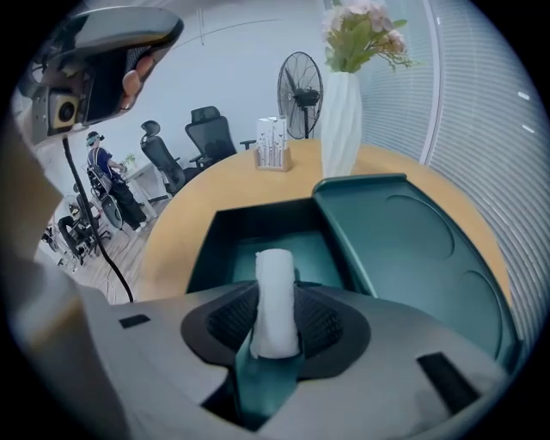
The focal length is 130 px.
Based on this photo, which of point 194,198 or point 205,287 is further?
point 194,198

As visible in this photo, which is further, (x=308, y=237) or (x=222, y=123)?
(x=222, y=123)

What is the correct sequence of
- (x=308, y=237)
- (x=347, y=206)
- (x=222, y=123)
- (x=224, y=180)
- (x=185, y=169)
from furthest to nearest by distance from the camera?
(x=185, y=169), (x=222, y=123), (x=224, y=180), (x=308, y=237), (x=347, y=206)

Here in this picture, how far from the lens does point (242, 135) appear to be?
1.541 metres

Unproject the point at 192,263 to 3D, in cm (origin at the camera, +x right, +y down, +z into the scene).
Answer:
(-11.8, 6.5, 16.3)

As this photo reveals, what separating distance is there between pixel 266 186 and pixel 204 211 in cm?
15.4

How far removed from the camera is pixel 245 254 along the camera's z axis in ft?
0.549

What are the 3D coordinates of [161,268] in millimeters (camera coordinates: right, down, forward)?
(-178, 78, 157)

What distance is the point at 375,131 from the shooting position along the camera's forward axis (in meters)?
0.650

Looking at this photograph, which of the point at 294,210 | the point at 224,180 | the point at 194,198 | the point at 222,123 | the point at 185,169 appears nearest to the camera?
the point at 294,210

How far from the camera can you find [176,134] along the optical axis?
4.799 ft

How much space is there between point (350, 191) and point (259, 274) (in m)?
0.132

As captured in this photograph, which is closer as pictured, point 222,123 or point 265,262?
point 265,262

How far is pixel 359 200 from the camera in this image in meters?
0.122

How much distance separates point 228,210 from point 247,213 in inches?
0.89

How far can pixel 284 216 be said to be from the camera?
0.510ft

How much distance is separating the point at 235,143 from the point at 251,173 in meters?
1.605

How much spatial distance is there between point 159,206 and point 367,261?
2.994 meters

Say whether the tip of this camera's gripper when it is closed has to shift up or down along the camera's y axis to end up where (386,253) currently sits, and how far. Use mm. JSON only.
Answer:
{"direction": "up", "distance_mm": 26}

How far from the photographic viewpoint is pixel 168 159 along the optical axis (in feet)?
3.661

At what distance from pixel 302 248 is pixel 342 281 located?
2.42 inches

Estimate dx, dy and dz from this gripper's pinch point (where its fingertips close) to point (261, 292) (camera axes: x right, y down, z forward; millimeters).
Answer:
(-5, 18, 8)

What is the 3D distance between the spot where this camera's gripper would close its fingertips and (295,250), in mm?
66

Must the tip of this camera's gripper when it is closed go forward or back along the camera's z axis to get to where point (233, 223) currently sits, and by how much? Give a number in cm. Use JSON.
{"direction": "forward", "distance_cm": 5.4}

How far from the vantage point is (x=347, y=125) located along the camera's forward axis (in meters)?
0.170

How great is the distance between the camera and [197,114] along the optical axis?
1.136m

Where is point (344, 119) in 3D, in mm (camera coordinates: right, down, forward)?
(114, -162, 166)
